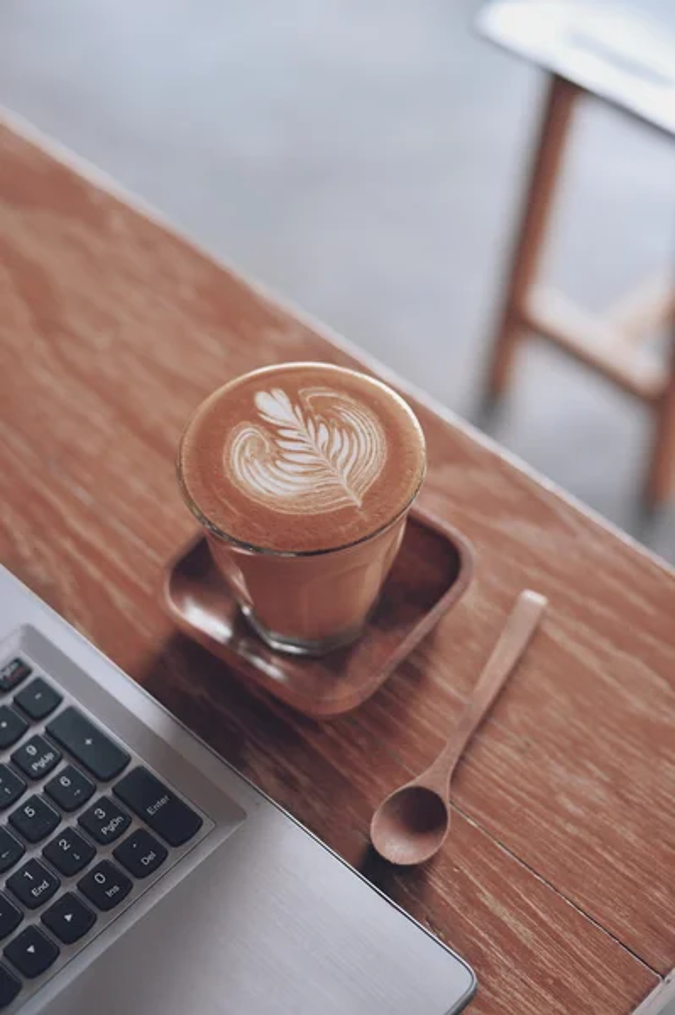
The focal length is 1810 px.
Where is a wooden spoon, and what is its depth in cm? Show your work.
Location: (428, 792)
Opposite edges: (391, 860), (537, 592)
Size in pixels = √((537 - 391)² + (860 - 592)²) = 305 px
True size ≈ 10.9 cm
Distance from the camera = focal length · true size / size in pixels = 1810 · 10.9 / 305 = 64.7 cm
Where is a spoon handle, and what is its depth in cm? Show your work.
Location: (488, 685)
Opposite edges: (428, 785), (538, 594)
Size in pixels = √((538 - 428)² + (785 - 594)²) = 220 px
True size ≈ 8.3 cm
Distance from the camera = focal length · true size / size in pixels = 1810 · 8.3 / 220 = 68.3 cm
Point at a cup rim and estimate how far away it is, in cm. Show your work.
Location: (296, 552)
Opposite edges: (183, 498), (423, 433)
Size in pixels = √((423 - 183)² + (498 - 433)²) = 249 px
True size ≈ 8.5 cm
Distance from the camera = focal length · true size / size in pixels = 1810 · 8.5 / 249 = 61.8 cm
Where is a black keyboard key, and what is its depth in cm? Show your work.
Location: (158, 806)
Opposite edges: (124, 777), (192, 836)
Size in pixels = √((192 - 124)² + (836 - 777)²) = 90 px
True size ≈ 3.1 cm
Distance from the camera = focal length · true size / size in pixels = 1810 · 3.1 / 90 = 62.3 cm
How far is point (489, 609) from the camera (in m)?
0.702
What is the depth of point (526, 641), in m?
0.690
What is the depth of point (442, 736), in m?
0.667
